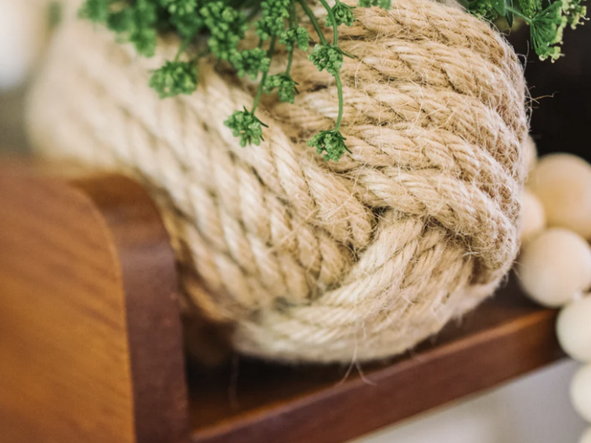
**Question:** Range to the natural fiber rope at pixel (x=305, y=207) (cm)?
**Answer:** About 30.1 centimeters from the camera.

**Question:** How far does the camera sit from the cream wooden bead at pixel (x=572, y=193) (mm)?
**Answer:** Depth: 360 millimeters.

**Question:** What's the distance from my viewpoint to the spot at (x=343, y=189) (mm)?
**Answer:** The depth is 298 millimeters.

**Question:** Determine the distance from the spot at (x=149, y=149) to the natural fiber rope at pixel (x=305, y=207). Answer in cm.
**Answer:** roughly 4.9 centimeters

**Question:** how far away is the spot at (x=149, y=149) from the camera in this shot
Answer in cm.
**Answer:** Depth: 32.1 centimeters.

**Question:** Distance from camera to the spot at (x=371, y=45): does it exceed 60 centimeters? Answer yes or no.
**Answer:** No

